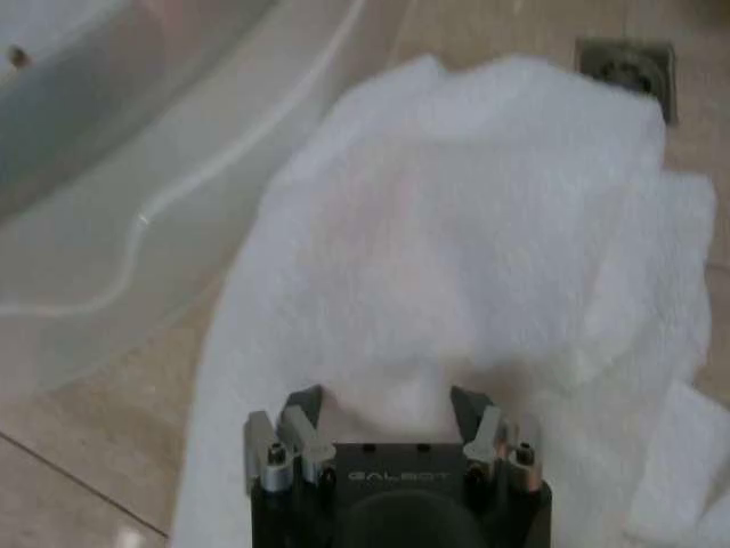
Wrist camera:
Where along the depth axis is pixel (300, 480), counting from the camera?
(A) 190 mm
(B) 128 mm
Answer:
(B)
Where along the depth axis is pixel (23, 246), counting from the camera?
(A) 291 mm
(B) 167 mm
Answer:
(A)
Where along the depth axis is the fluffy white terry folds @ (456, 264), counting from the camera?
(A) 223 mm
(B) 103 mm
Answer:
(A)
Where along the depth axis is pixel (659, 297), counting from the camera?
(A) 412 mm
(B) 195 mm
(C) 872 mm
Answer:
(B)
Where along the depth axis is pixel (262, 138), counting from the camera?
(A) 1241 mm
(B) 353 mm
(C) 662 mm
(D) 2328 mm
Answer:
(B)
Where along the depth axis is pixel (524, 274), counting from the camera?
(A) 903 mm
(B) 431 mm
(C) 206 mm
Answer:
(C)
